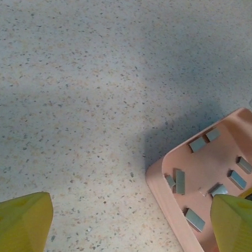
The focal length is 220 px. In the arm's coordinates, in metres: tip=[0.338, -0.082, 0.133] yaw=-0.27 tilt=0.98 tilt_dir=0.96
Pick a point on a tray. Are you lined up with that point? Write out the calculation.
Tray: at (158, 184)
Where the gripper would land if it went straight down: (71, 214)
Error right in the picture: about 0.075 m
Error up in the picture: about 0.028 m
Picture right, in the arm's axes = (cos(yaw), sin(yaw)) = (cos(-0.27), sin(-0.27)) = (0.964, -0.267)
Picture up, in the arm's axes = (-sin(yaw), cos(yaw)) = (0.267, 0.964)
Move = error right * picture right + error up * picture up = 0.075 * (0.964, -0.267) + 0.028 * (0.267, 0.964) = (0.080, 0.007) m
Target = tip + move = (0.338, -0.082) + (0.080, 0.007) = (0.418, -0.075) m
Distance to move = sqrt(0.080^2 + 0.007^2) = 0.080 m
Lined up (within 0.02 m)? 0.080 >= 0.02, so no
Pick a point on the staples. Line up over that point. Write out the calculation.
Staples: at (195, 219)
Where the gripper would land if it went straight down: (71, 214)
Error right in the picture: about 0.139 m
Error up in the picture: about -0.002 m
Picture right, in the arm's axes = (cos(yaw), sin(yaw)) = (cos(-0.27), sin(-0.27)) = (0.964, -0.267)
Picture up, in the arm's axes = (-sin(yaw), cos(yaw)) = (0.267, 0.964)
Move = error right * picture right + error up * picture up = 0.139 * (0.964, -0.267) + (-0.002) * (0.267, 0.964) = (0.133, -0.039) m
Target = tip + move = (0.338, -0.082) + (0.133, -0.039) = (0.471, -0.121) m
Distance to move = sqrt(0.133^2 + (-0.039)^2) = 0.139 m
Lined up before the move (within 0.02 m)? 0.139 >= 0.02, so no
